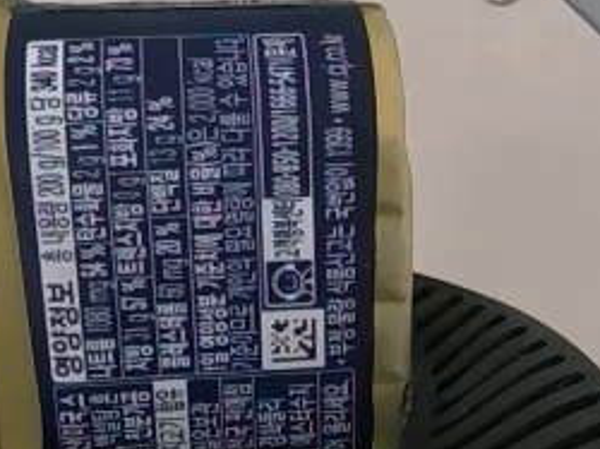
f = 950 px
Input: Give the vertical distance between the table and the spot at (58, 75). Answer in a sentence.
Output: Its height is 20.7 cm.
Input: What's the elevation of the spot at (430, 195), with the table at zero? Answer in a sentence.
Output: It's 0.0 cm up.
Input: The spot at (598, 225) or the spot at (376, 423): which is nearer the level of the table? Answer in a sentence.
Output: It's the spot at (598, 225).
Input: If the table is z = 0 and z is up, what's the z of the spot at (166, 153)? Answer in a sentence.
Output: It's 20.0 cm up.
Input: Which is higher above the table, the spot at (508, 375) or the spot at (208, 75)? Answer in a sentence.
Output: It's the spot at (208, 75).
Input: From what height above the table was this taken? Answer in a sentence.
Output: It's 26.4 cm up.
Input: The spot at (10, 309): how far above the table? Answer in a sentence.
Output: It's 19.1 cm up.
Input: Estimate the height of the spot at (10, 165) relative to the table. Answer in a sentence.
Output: It's 20.2 cm up.
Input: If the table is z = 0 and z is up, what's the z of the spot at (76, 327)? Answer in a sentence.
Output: It's 18.8 cm up.
